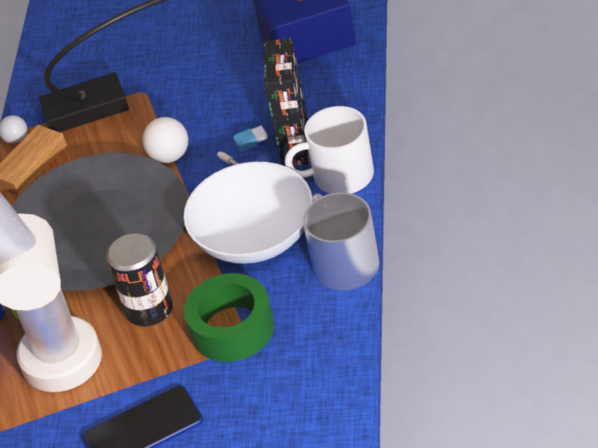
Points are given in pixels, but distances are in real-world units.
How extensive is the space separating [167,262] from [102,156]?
230 millimetres

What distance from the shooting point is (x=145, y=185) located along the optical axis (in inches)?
99.52

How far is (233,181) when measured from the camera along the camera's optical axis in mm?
2472

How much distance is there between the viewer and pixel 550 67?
374.1 centimetres

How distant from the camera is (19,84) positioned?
9.006ft

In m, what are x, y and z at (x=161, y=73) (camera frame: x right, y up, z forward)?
(-0.214, 0.234, 2.713)

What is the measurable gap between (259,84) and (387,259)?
850 mm

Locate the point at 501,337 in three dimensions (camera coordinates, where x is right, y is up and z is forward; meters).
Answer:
(0.378, -0.212, 3.249)

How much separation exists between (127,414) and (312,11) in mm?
727

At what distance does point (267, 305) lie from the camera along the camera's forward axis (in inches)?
89.84

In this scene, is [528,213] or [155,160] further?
[528,213]

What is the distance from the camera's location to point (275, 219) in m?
2.45

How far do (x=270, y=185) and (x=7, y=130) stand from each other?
0.43 meters

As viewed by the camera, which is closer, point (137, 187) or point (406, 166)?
point (137, 187)

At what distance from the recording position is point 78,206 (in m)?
2.53

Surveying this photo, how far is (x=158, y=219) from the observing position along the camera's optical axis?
2480 mm
